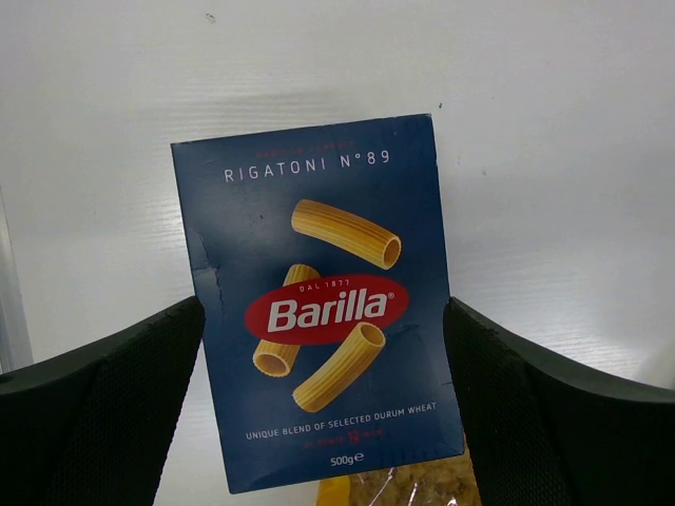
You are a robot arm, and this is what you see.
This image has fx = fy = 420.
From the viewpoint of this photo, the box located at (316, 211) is 0.216 m away.
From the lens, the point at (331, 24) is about 0.283 m away.
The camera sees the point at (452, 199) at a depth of 0.301 m.
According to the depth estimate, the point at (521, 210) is 0.305 m from the camera.
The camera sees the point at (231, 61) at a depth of 0.281 m.
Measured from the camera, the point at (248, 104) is 0.284 m away.
